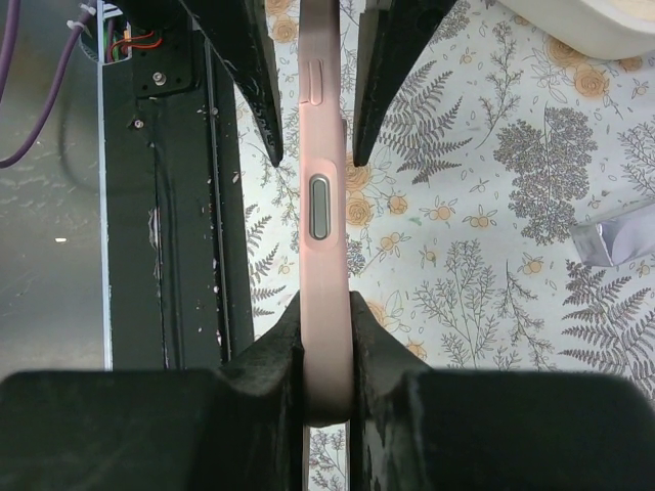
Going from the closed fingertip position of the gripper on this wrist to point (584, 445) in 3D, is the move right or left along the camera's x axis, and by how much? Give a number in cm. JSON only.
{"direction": "right", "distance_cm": 2.1}

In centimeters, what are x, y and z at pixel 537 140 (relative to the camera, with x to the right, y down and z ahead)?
(19.4, -10.3, 37.4)

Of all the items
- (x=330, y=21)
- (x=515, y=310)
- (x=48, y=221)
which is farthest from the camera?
(x=48, y=221)

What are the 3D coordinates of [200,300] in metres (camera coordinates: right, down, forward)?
(-0.133, 0.051, 0.406)

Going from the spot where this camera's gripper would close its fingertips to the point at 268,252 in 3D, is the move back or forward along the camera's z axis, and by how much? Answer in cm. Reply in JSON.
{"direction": "forward", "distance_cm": 25.3}

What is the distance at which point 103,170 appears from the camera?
0.440m

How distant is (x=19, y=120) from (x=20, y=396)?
57.5 centimetres

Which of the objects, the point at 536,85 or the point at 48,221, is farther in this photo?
the point at 48,221

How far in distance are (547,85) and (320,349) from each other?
0.396 meters

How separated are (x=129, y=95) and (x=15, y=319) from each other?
0.277m

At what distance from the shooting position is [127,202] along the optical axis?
0.429 meters

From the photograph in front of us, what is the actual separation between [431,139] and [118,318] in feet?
1.202

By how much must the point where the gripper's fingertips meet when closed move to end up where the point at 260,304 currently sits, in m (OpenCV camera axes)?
(-0.068, 0.034, 0.248)

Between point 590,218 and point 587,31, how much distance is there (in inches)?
6.23

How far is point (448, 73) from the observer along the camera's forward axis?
15.52 inches

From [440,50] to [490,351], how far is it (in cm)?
29.5

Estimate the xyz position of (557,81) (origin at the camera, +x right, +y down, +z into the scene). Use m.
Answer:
(0.215, -0.160, 0.377)

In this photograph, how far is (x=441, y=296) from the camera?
14.61 inches

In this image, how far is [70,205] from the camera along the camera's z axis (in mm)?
441

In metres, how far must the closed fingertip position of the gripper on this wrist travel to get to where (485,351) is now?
0.263

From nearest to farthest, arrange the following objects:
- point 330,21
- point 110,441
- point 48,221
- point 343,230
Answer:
point 110,441, point 343,230, point 330,21, point 48,221

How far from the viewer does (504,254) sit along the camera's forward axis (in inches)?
14.43

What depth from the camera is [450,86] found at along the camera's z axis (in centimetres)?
39.2

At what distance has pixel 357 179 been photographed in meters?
0.396

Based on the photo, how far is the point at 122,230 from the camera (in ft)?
1.396

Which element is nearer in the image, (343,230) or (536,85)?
(343,230)

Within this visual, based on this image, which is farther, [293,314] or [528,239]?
[528,239]
